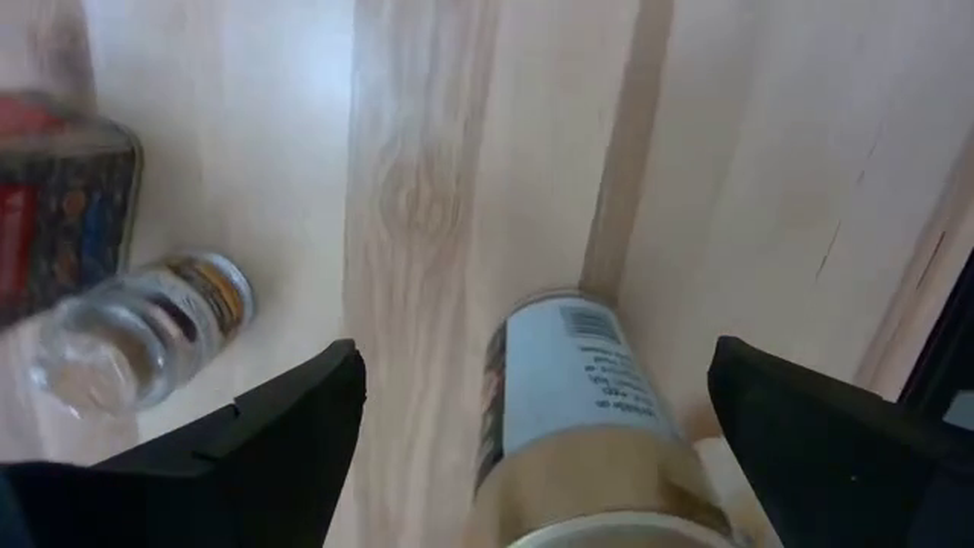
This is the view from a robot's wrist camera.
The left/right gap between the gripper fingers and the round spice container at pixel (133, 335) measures 0.122 m left.
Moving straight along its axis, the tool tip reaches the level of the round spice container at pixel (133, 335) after 0.040 m.
